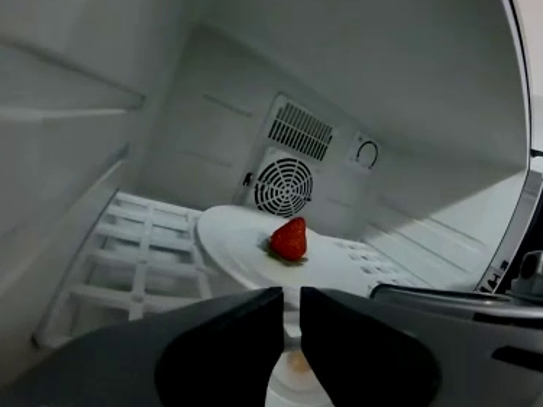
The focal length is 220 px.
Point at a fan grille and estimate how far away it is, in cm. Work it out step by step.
Pixel: (283, 186)
Edges: (283, 158), (283, 216)
Apparent span = 216 - 158 = 58 px
Actual span ~ 7.5 cm
Depth = focal length * actual span / apparent span = 220 * 7.5 / 58 = 28.4 cm
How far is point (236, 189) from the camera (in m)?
0.244
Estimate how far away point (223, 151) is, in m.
0.225
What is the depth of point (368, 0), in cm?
9.8
